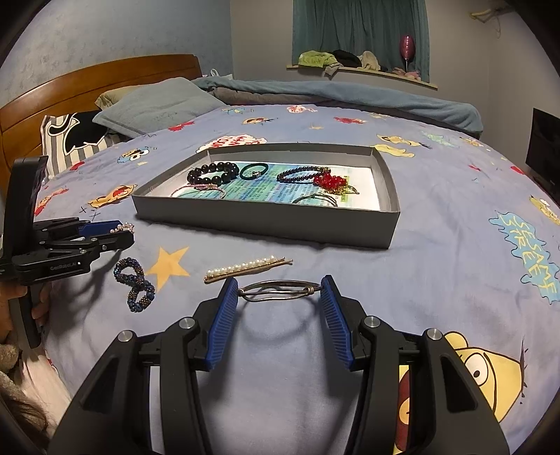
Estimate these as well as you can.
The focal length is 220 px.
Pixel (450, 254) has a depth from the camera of 5.7in.
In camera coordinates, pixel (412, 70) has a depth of 61.3in.
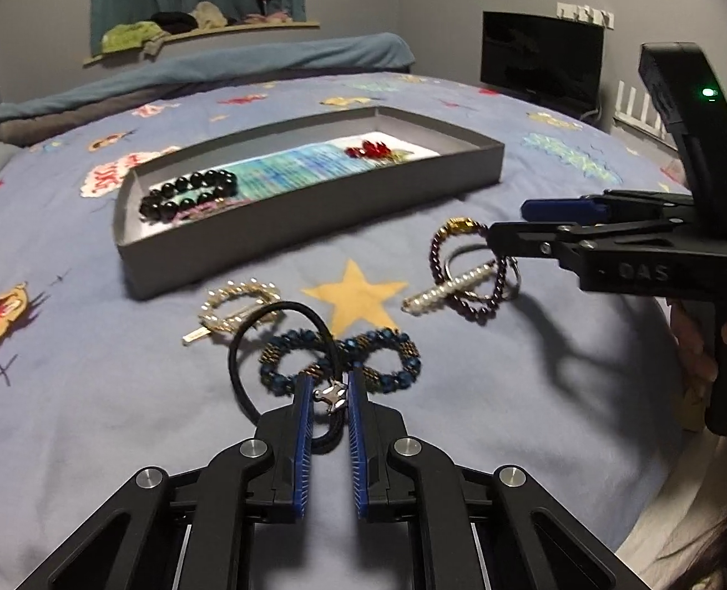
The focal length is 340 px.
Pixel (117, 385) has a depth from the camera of 4.5in.
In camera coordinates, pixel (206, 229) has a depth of 6.2in.
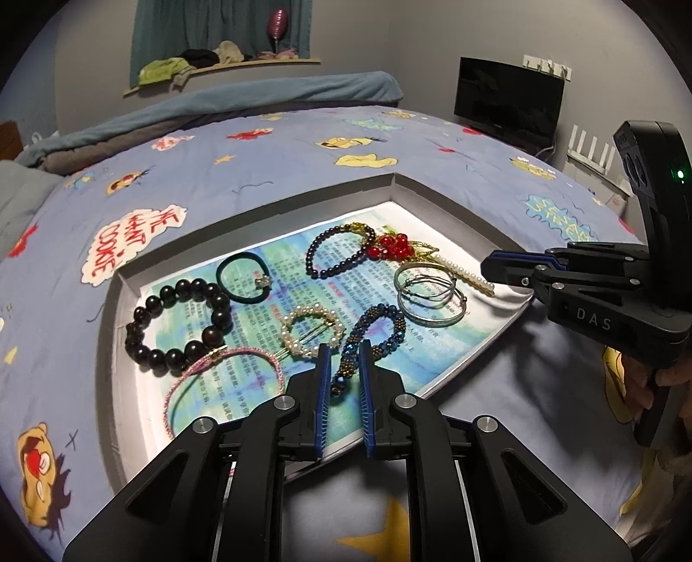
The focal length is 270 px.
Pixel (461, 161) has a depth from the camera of 17.5in.
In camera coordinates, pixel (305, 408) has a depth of 3.1in.
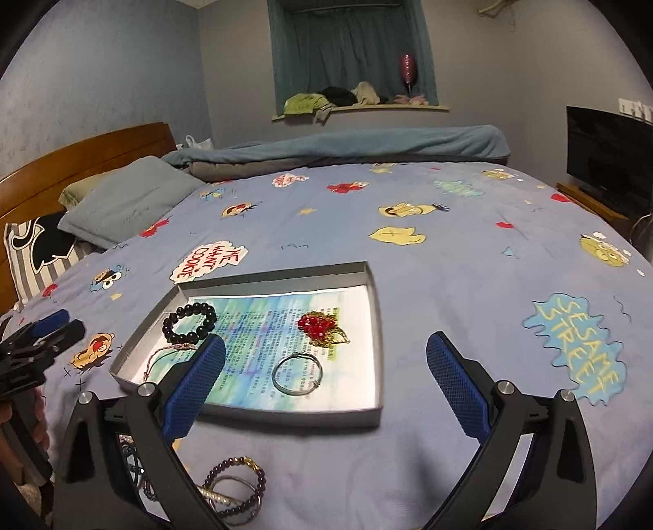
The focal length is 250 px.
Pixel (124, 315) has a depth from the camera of 13.1in.
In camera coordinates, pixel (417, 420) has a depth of 6.1in.
